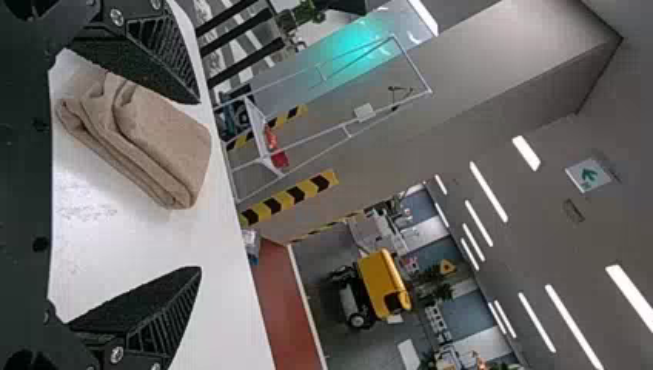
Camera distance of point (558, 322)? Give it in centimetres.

589.7

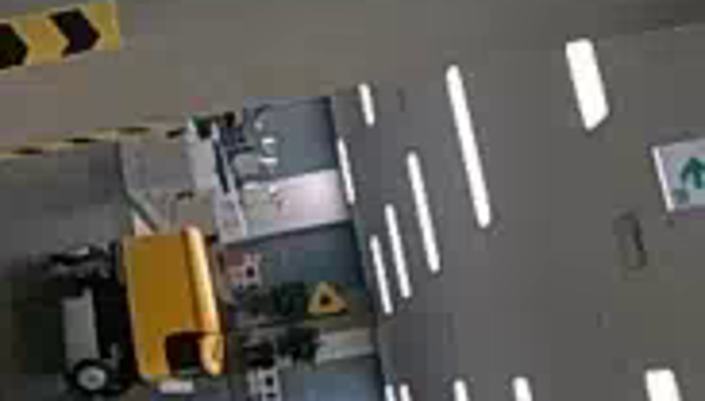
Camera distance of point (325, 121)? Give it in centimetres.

1185.5

